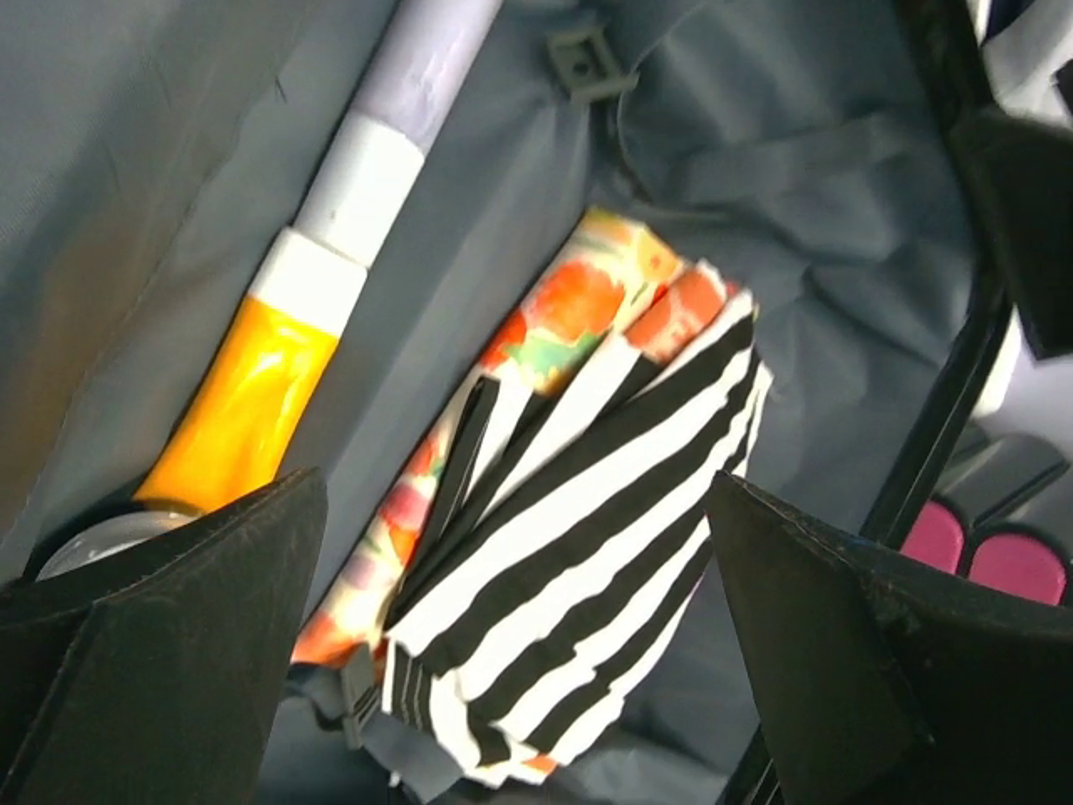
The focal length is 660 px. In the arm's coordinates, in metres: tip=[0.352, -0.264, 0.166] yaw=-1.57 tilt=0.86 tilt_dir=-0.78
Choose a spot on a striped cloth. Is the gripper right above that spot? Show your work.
Striped cloth: at (549, 594)
Spot straight below the gripper: (310, 378)
Gap right in the image ≈ 0.087 m
Gap up in the image ≈ -0.108 m
Image right, in the arm's axes = (cos(yaw), sin(yaw)) = (cos(-1.57), sin(-1.57)) = (0.001, -1.000)
Image up, in the arm's axes = (-sin(yaw), cos(yaw)) = (1.000, 0.001)
Move = gap right × image right + gap up × image up = 0.087 × (0.001, -1.000) + (-0.108) × (1.000, 0.001) = (-0.108, -0.087) m
New position = tip + move = (0.352, -0.264) + (-0.108, -0.087) = (0.244, -0.351) m
Distance to move = √((-0.108)² + (-0.087)²) = 0.139 m
Lined up (within 0.02 m)? 0.139 ≥ 0.02, so no
